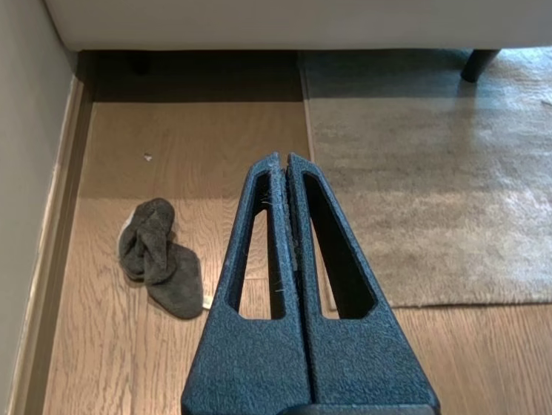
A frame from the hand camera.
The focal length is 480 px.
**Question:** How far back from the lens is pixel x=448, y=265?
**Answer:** 780 millimeters

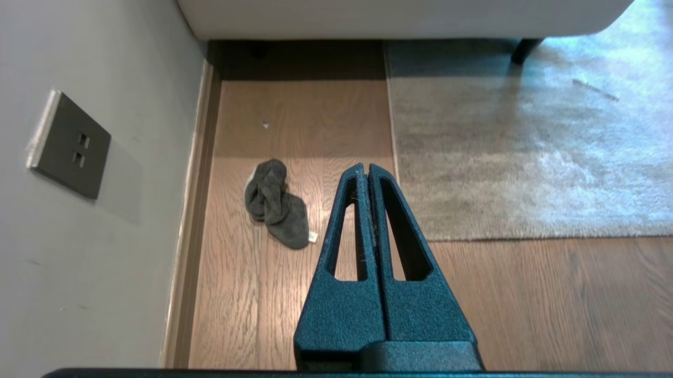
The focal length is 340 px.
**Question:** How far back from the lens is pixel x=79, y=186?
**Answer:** 357 millimeters

